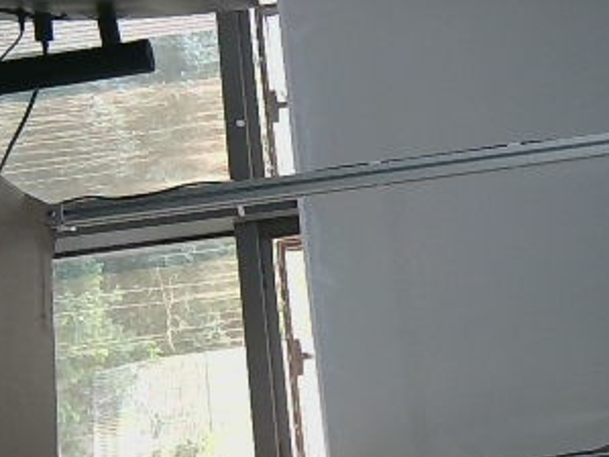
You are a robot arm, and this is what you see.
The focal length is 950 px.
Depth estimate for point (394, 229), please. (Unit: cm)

267 cm

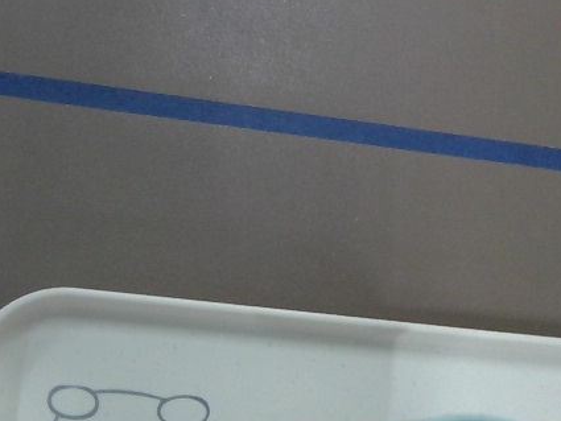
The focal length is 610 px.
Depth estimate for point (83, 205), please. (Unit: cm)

24 cm

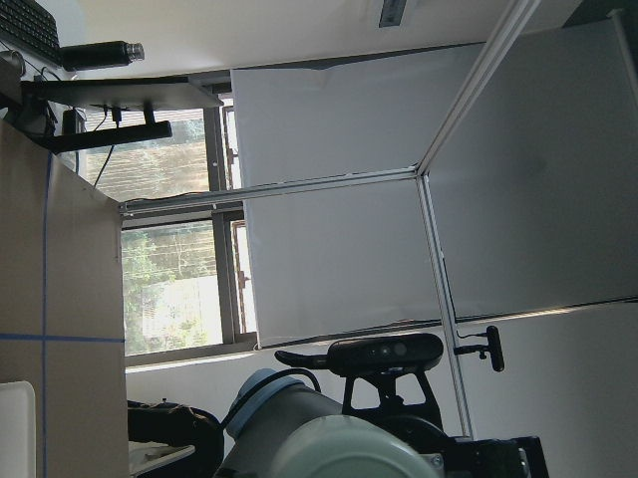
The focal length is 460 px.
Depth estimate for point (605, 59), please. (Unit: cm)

291 cm

